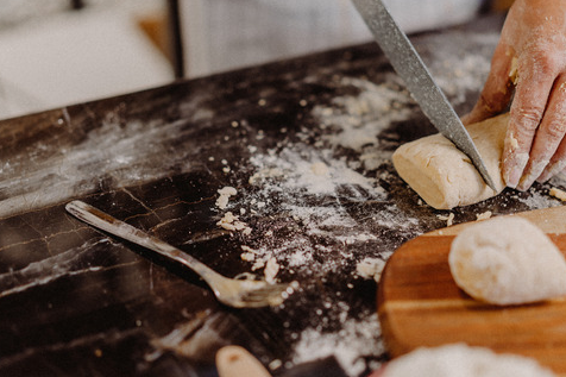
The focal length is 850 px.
the large knife depth (from camera) = 26.8 inches.
